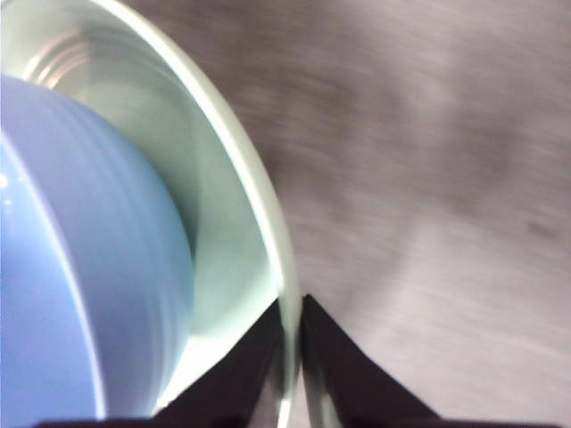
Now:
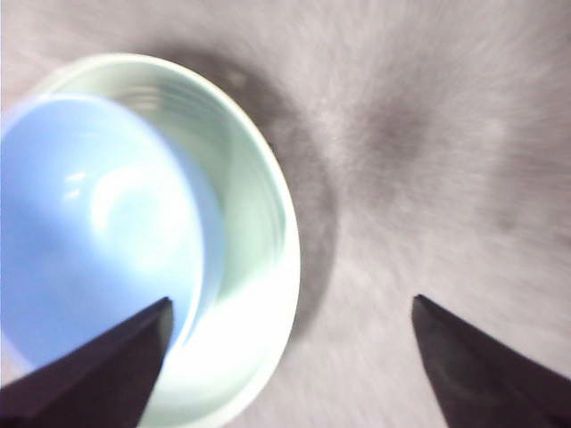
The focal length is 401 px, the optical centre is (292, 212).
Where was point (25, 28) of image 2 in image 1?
out of view
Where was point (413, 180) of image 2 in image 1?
[363, 166]
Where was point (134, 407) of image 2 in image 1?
on the gripper
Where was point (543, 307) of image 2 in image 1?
[516, 307]
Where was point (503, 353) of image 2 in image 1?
on the gripper
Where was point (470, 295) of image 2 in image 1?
[432, 294]
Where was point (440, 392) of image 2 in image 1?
on the gripper
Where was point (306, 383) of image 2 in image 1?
hidden
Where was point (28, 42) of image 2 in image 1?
out of view
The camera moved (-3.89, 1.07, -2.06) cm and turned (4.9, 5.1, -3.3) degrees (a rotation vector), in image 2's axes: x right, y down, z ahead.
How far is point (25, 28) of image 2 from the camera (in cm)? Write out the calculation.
In image 1: out of view, so can't triangulate
Depth by eye ≈ 24.7 cm
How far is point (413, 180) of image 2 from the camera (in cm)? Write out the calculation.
In image 1: (363, 166)
Lens distortion: small
Corrected for the turn = (363, 166) rotated by (-4.9, -5.1, 3.3) degrees = (328, 204)
Shift in x = 328 - 413 = -85 px
Pixels from centre = 328 - 292 = 36 px
Depth = (focal length · move right - pixels from centre · move ahead) / shift = (401 · (-3.89) - 36 · (-2.06)) / (-85) = (-1559.89 - (-74.16)) / (-85) = -1485.73 / (-85) = 17.5 cm
